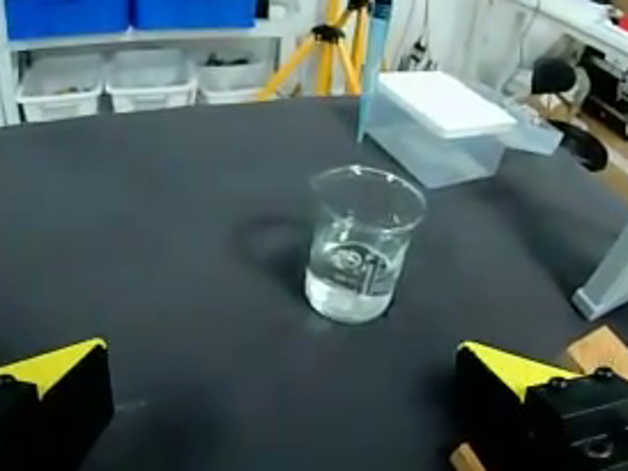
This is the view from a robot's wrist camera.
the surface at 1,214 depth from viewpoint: 335 mm
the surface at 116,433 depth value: 225 mm
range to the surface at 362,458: 238 mm
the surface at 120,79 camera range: 1723 mm
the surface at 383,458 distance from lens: 239 mm
